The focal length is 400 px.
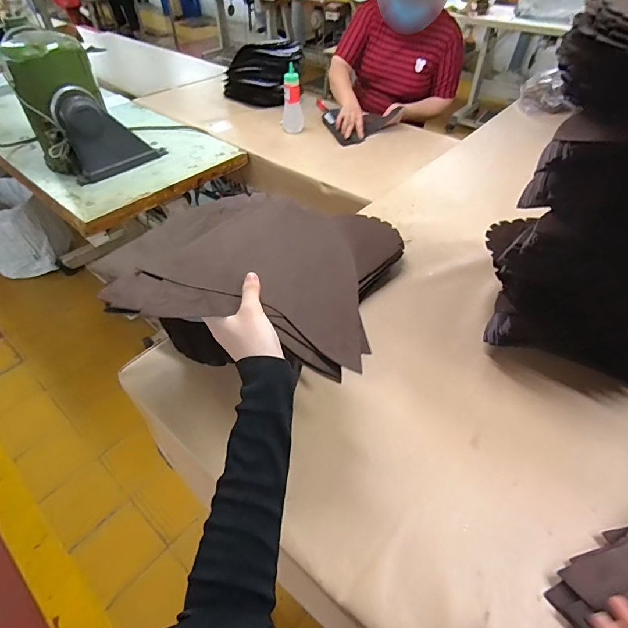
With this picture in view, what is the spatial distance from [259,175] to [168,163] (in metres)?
0.262

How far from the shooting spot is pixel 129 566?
1061mm

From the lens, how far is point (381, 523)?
475 millimetres

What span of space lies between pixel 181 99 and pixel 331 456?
1519 mm

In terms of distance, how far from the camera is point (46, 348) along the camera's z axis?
1.490 m

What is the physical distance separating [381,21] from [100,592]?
1842mm

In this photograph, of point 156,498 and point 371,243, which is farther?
point 156,498

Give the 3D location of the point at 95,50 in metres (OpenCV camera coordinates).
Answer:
(-1.057, -1.277, 1.937)

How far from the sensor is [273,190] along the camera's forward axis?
1.198m

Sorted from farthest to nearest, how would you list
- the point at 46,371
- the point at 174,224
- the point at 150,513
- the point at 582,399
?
the point at 46,371 → the point at 150,513 → the point at 582,399 → the point at 174,224

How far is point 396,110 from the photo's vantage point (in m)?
1.347

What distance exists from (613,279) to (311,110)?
3.903 feet

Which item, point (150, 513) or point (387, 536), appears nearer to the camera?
point (387, 536)

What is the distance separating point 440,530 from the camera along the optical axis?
0.469 metres

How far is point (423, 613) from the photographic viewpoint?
0.411m

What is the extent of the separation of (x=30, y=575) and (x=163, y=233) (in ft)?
3.561

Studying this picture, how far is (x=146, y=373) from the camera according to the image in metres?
0.611

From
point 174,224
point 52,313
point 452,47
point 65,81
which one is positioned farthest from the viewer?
point 52,313

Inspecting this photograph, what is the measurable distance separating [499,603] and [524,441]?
20.6 centimetres

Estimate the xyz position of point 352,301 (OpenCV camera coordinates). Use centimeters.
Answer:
(4.7, -1.6, 49.6)

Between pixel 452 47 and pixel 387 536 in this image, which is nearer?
pixel 387 536

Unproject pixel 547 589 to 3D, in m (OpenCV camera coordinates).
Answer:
(0.248, 0.293, 0.425)

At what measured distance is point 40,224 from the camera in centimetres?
165.6
